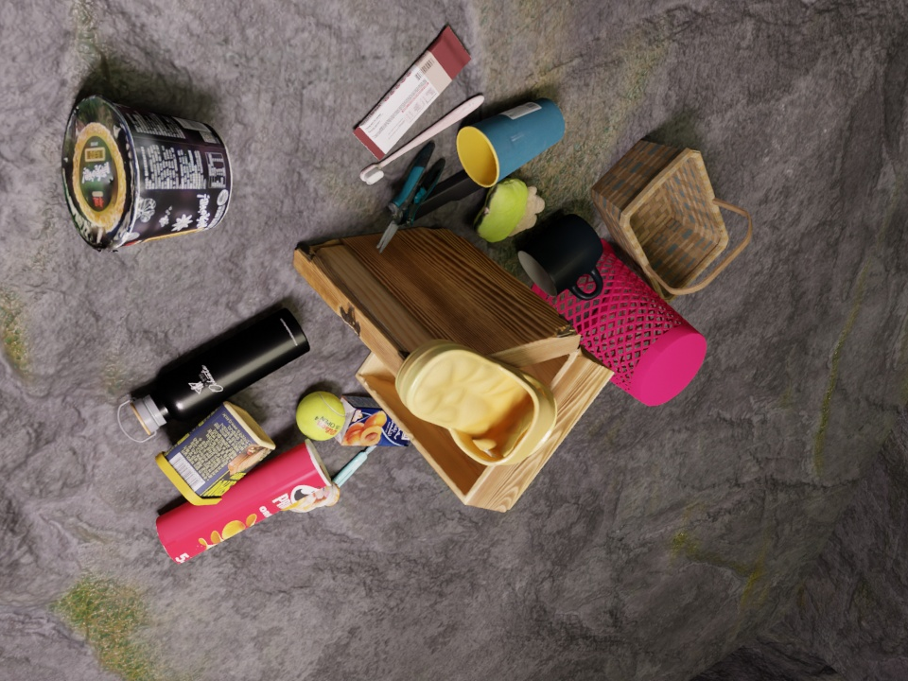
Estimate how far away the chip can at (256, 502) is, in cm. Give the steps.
Edges: (163, 547), (324, 466)
Actual span across the line of sight ≈ 23.6 cm
Span in pixels = √((324 - 163)² + (547 - 466)²) = 180 px
Focal length ≈ 870 px
Depth = focal length × actual span / span in pixels = 870 × 23.6 / 180 = 114.1 cm
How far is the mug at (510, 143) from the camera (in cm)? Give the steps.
Edges: (459, 161), (564, 119)
Actual span across the line of sight ≈ 13.9 cm
Span in pixels = √((564 - 459)² + (161 - 119)²) = 113 px
Depth = focal length × actual span / span in pixels = 870 × 13.9 / 113 = 107.0 cm
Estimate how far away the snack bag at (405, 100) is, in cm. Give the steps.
Edges: (460, 40), (365, 146)
Actual span across the line of sight ≈ 16.2 cm
Span in pixels = √((460 - 365)² + (146 - 40)²) = 142 px
Depth = focal length × actual span / span in pixels = 870 × 16.2 / 142 = 99.3 cm
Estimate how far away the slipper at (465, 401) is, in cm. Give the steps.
Edges: (412, 351), (541, 447)
Actual span across the line of sight ≈ 16.3 cm
Span in pixels = √((541 - 412)² + (447 - 351)²) = 161 px
Depth = focal length × actual span / span in pixels = 870 × 16.3 / 161 = 88.1 cm
